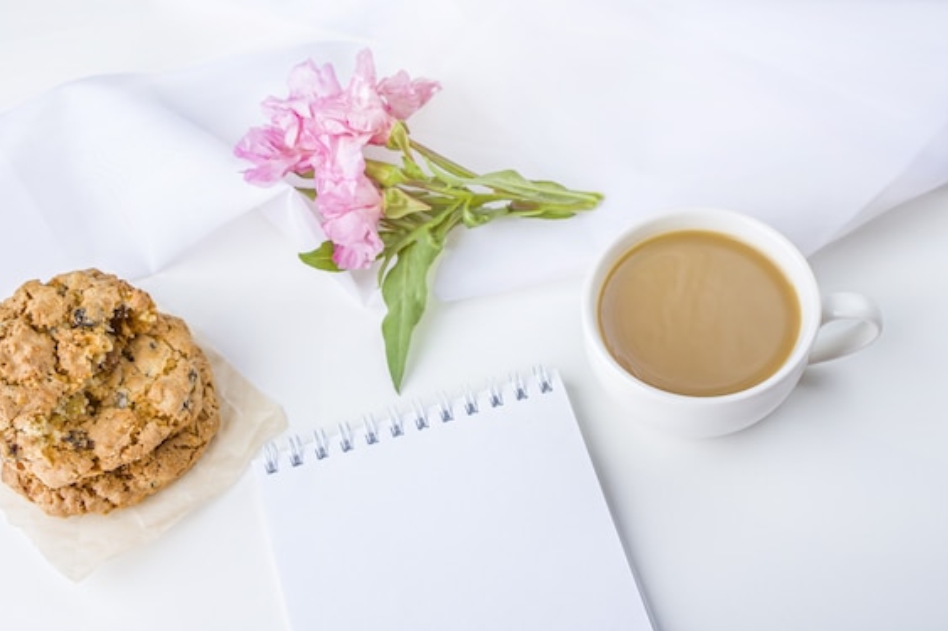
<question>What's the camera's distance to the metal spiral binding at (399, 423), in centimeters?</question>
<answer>about 76.7 centimeters</answer>
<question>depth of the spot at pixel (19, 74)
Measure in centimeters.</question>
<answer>about 87.1 centimeters</answer>
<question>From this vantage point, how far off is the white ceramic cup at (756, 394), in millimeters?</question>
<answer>about 704 millimeters</answer>
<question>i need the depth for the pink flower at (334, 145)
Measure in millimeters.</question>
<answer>about 770 millimeters</answer>
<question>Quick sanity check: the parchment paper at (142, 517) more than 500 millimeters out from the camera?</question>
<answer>yep</answer>
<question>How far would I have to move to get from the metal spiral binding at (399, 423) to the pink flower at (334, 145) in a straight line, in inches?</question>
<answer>about 4.6 inches</answer>
